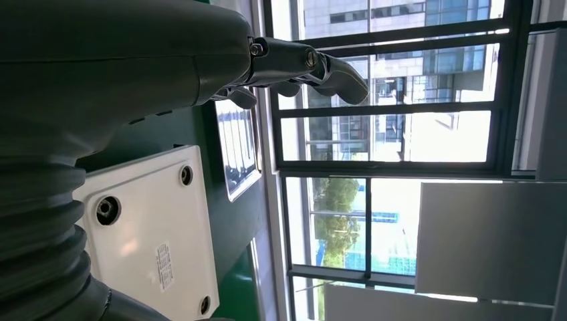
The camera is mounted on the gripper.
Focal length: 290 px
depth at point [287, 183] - 10.7 feet
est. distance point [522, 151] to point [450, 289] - 4.5 feet
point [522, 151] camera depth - 7.8 feet
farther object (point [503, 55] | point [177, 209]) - point [503, 55]
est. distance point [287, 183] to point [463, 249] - 5.9 feet
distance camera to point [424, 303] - 9.2 feet
